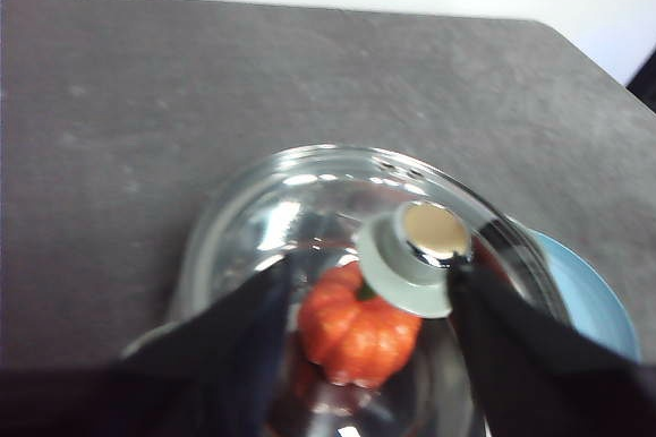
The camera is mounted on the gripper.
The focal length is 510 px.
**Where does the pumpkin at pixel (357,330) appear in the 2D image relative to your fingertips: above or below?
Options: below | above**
below

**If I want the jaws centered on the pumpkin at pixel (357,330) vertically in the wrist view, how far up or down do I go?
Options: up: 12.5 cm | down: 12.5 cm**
down: 12.5 cm

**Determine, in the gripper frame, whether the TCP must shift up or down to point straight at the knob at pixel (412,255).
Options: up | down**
down

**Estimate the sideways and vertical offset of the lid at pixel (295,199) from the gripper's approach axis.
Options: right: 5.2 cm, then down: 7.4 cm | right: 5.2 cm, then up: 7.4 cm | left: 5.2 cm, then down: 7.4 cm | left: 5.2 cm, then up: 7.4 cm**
left: 5.2 cm, then down: 7.4 cm

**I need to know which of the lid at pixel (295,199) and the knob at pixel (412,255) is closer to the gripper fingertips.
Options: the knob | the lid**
the knob

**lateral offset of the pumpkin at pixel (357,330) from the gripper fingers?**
Left: 0.8 cm.

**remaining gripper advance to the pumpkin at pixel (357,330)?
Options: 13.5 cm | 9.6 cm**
13.5 cm

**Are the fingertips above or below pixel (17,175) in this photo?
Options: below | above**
below

